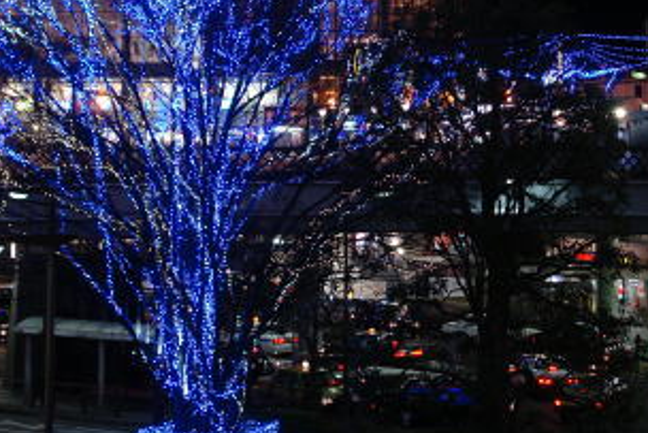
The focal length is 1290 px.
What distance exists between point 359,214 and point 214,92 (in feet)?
10.8

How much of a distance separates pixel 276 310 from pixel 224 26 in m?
5.05

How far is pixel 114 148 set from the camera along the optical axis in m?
21.9

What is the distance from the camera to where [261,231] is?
26.1 m

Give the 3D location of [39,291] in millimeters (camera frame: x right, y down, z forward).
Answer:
(-9693, 2527, 44402)

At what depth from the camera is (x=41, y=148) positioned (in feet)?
82.6

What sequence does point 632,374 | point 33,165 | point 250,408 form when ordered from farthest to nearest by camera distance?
point 250,408 > point 33,165 > point 632,374

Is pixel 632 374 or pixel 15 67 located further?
pixel 15 67

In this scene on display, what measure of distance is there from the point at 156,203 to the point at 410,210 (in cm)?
439

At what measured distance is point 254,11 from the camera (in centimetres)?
2260

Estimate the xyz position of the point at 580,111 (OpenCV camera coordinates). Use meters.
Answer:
(3.91, -1.59, 19.46)

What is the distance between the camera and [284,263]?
74.5 feet

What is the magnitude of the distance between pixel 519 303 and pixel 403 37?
5.11 metres

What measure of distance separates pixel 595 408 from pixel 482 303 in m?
2.36

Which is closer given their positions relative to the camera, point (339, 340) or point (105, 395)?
point (339, 340)

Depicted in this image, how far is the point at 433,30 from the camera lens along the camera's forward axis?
67.2 feet

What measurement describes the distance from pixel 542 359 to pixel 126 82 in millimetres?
8511

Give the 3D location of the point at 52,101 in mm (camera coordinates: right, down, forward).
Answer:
(-4891, -2076, 23264)

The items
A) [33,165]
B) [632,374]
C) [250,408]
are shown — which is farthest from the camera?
[250,408]

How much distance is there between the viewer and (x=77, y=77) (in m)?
22.3

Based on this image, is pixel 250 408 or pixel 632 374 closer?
pixel 632 374

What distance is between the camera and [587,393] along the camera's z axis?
2005 cm

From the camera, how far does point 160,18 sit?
21.5 m
